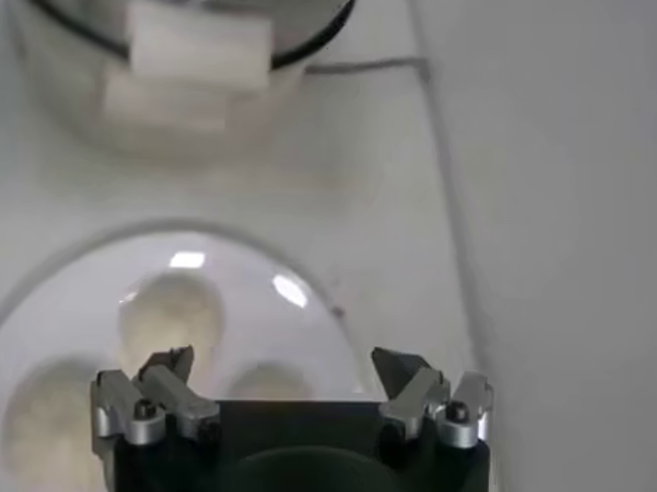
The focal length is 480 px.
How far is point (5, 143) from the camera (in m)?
0.392
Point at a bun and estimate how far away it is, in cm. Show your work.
Pixel: (171, 312)
Edge pixels: (121, 317), (220, 337)
Size in the image = sqrt((220 - 121)^2 + (337 - 317)^2) = 101 px
Real size ≈ 8.0 cm
Depth = focal length * real size / size in the image = 480 * 8.0 / 101 = 38.0 cm
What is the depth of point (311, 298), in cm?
41.4
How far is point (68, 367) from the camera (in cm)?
35.2
